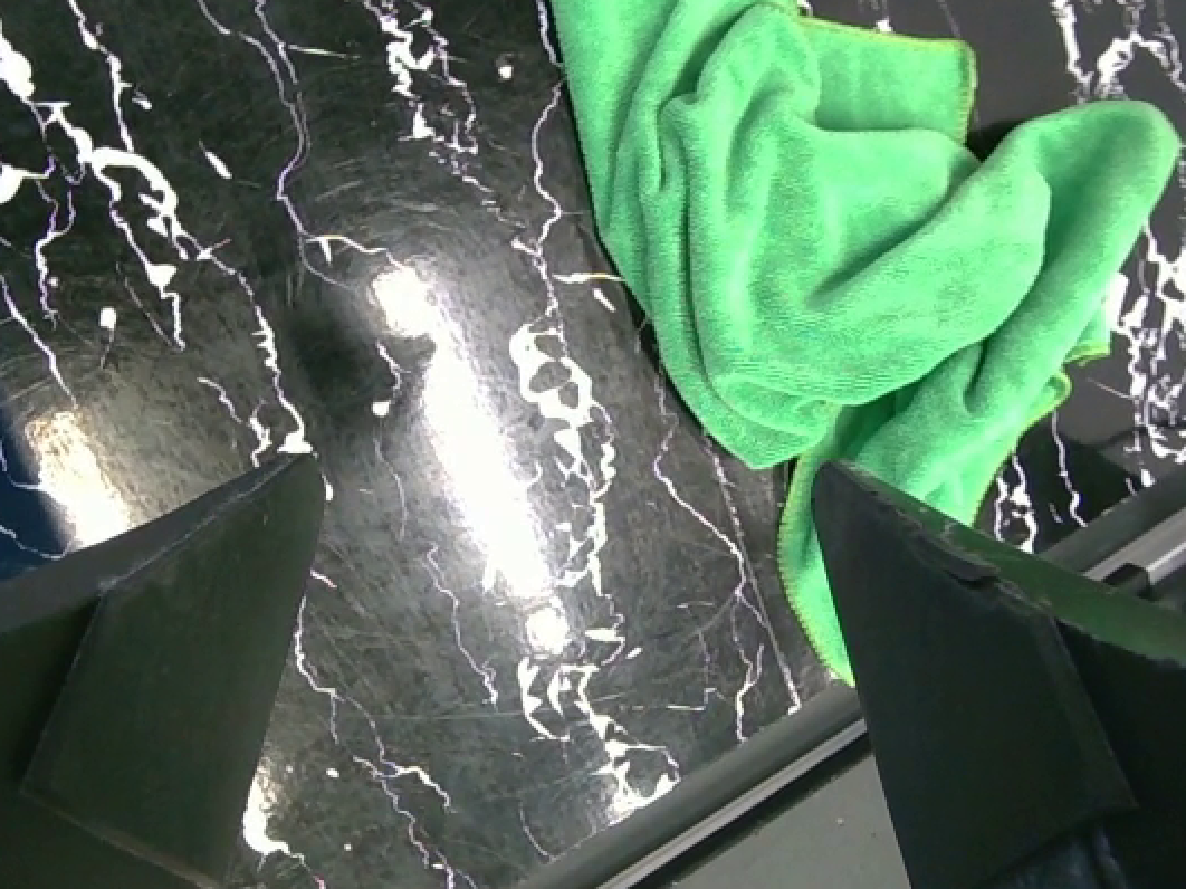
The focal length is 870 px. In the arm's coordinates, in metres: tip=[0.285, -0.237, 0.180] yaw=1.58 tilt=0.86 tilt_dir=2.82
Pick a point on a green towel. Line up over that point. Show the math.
Green towel: pixel (820, 231)
Going straight down, the gripper lands at: (399, 397)
Offset right in the image ≈ 0.142 m
Offset up in the image ≈ 0.061 m
Image right, in the arm's axes = (cos(yaw), sin(yaw)) = (cos(1.58), sin(1.58)) = (-0.009, 1.000)
Image up, in the arm's axes = (-sin(yaw), cos(yaw)) = (-1.000, -0.009)
Move = offset right * image right + offset up * image up = 0.142 * (-0.009, 1.000) + 0.061 * (-1.000, -0.009) = (-0.062, 0.141) m
Goal = tip + move = (0.285, -0.237) + (-0.062, 0.141) = (0.223, -0.096) m
Distance to move = sqrt((-0.062)^2 + 0.141^2) = 0.154 m
Already lined up (within 0.02 m)? 0.154 >= 0.02, so no
